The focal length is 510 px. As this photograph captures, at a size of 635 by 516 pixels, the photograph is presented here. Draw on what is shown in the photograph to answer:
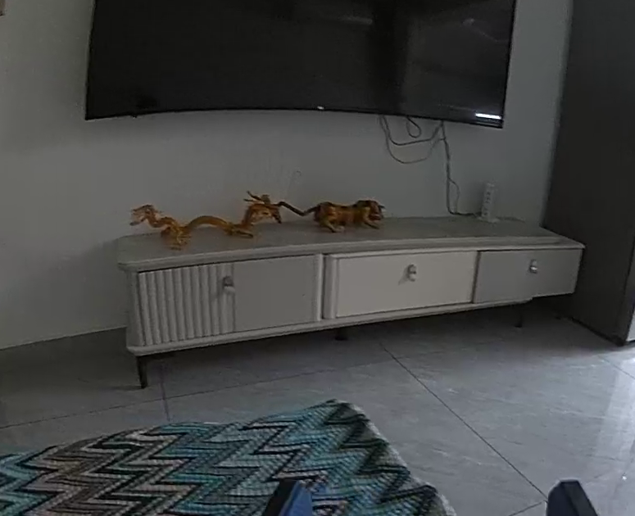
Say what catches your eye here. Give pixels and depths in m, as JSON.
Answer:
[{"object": "low white media cabinet", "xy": [356, 285], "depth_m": 1.688}]

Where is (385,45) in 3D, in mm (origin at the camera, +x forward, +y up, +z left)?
(1722, 785, -208)

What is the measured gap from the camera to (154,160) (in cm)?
162.0

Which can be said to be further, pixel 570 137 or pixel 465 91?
pixel 570 137

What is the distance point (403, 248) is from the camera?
5.606 ft

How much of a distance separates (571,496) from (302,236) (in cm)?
158.0

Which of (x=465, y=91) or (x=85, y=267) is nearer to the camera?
(x=85, y=267)

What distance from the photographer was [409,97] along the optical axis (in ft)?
5.976

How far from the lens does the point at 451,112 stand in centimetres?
189.4

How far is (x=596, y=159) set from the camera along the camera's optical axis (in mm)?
1947

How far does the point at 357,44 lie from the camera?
1693 millimetres

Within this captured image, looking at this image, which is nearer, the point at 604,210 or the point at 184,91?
the point at 184,91

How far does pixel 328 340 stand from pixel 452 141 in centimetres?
95.2

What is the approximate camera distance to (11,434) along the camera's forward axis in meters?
1.239

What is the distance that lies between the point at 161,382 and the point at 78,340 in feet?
1.441

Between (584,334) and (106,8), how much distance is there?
2.257 m

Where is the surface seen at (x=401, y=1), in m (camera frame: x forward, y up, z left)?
(1.682, 0.963, -0.251)

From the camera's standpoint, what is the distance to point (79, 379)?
5.012ft
